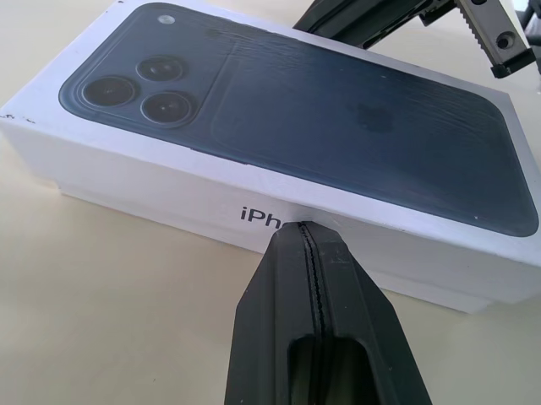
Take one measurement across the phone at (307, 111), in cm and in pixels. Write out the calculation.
Real size: about 15.8 cm
Endpoints: (94, 52), (522, 171)
Apparent size = sqrt((522 - 94)^2 + (171 - 52)^2) = 444 px
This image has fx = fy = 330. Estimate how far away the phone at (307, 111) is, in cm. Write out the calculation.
Depth = focal length * real size / apparent size = 330 * 15.8 / 444 = 11.7 cm
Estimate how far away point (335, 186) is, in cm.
9.8
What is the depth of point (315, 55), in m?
0.138
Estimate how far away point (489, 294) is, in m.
0.114
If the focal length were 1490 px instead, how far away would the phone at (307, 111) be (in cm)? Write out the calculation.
Depth = focal length * real size / apparent size = 1490 * 15.8 / 444 = 53.0 cm
